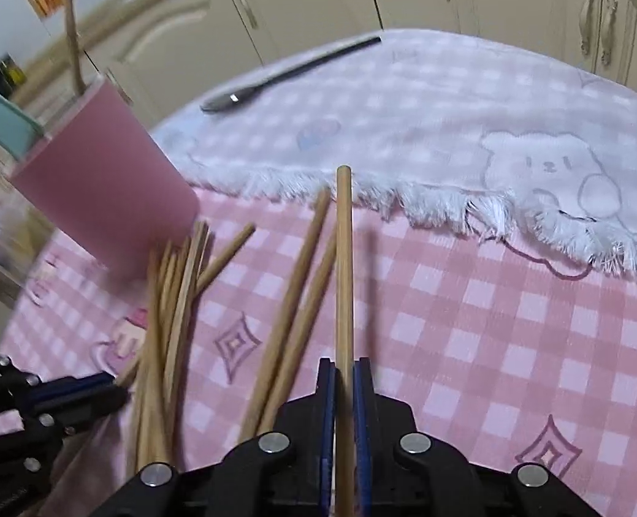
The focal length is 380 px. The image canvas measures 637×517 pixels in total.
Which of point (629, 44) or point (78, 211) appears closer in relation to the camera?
point (78, 211)

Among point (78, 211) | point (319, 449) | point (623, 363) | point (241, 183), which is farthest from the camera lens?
point (241, 183)

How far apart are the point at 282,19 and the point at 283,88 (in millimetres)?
918

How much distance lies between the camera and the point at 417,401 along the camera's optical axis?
135mm

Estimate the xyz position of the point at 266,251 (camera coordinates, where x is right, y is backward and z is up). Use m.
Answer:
(-0.028, -0.202, 0.004)

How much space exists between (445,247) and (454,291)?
23 millimetres

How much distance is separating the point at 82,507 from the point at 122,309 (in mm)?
129

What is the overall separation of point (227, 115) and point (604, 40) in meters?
0.635

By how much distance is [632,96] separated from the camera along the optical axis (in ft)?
0.580

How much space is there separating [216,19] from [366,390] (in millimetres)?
1138

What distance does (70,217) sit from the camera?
17.8 centimetres

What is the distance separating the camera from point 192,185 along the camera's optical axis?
0.858 ft

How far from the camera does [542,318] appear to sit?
13.5 centimetres

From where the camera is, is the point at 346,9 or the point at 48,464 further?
the point at 346,9

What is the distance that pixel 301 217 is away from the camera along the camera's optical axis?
0.208m

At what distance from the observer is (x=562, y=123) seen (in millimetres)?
182

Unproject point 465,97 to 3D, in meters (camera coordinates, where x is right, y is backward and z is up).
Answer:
(0.094, -0.219, 0.107)

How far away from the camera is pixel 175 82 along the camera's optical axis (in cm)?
99.4

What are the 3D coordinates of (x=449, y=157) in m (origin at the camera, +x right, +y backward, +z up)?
(0.071, -0.194, 0.056)

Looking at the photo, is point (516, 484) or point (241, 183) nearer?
point (516, 484)

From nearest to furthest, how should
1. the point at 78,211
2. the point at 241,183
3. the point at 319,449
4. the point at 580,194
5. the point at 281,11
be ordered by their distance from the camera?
1. the point at 319,449
2. the point at 580,194
3. the point at 78,211
4. the point at 241,183
5. the point at 281,11

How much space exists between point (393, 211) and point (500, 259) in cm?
6.0

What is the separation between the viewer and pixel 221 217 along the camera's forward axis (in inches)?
9.07
